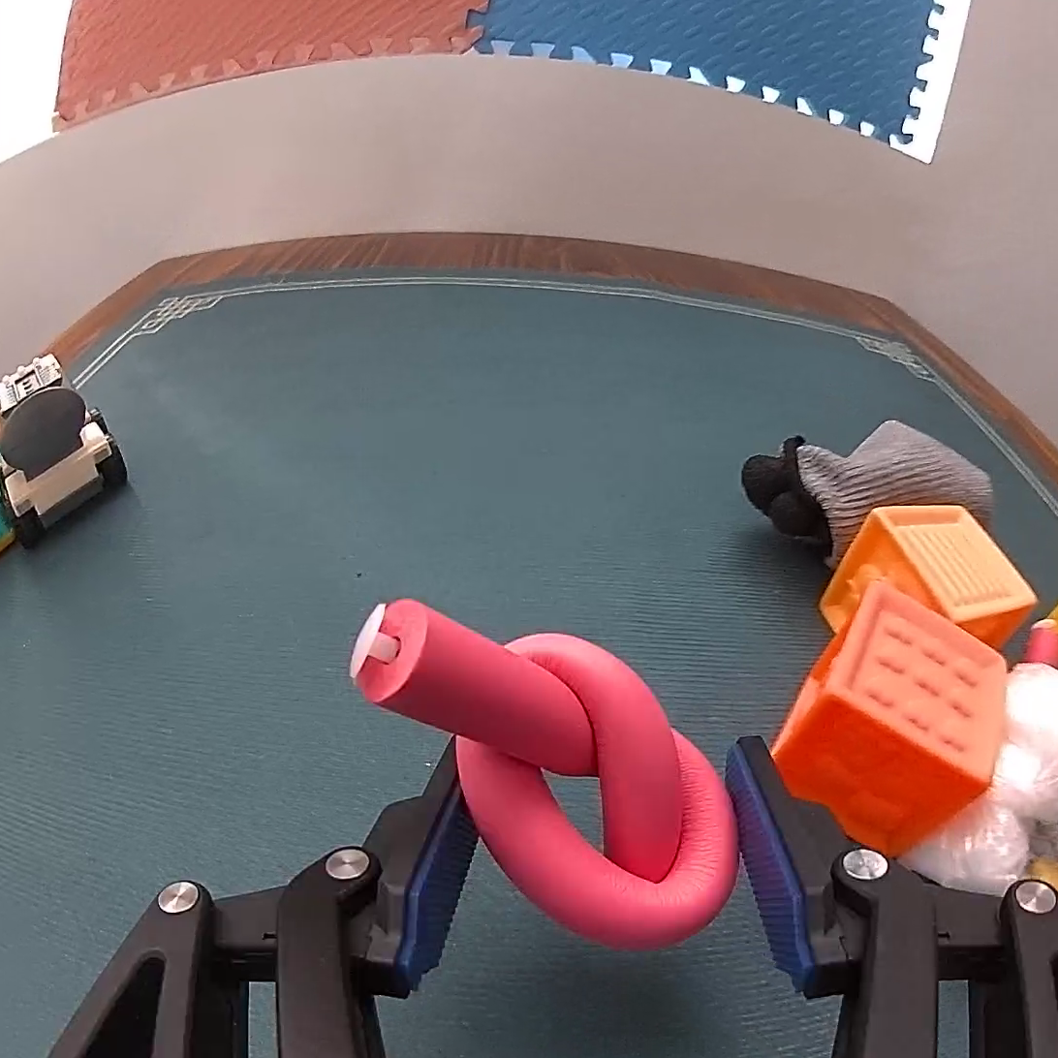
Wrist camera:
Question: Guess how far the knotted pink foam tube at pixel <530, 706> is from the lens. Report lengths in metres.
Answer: Approx. 0.090 m

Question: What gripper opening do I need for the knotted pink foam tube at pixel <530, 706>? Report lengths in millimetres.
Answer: Approx. 38 mm

